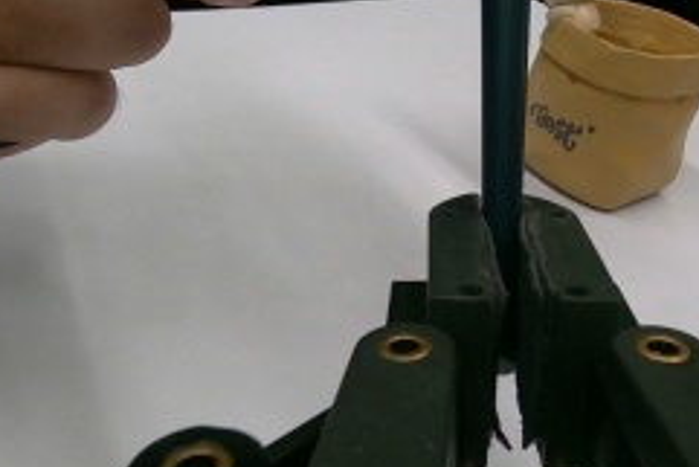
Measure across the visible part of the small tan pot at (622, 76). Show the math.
Physical size ≈ 10.1 cm
Edges: (576, 197), (645, 6)
Size in pixels = √((645 − 576)² + (197 − 6)²) = 203 px
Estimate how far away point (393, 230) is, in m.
0.261
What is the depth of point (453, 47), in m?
0.447
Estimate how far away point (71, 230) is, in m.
0.234
